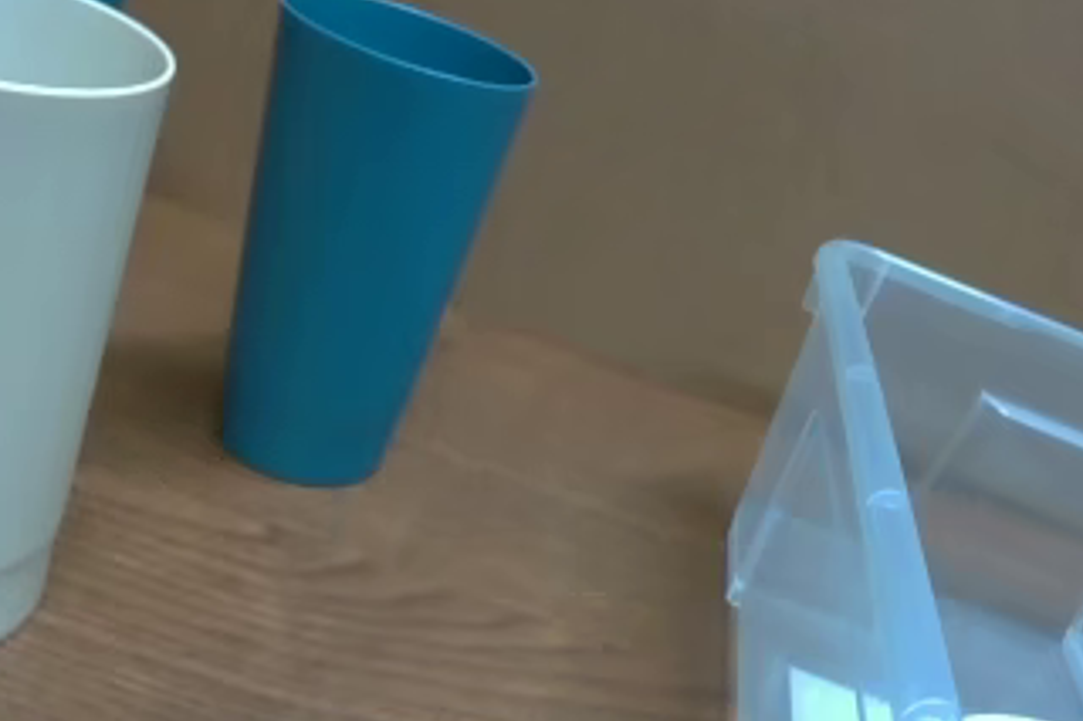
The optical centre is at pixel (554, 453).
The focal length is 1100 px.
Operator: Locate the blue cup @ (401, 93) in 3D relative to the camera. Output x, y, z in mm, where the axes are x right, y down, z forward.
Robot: -47, -110, 337
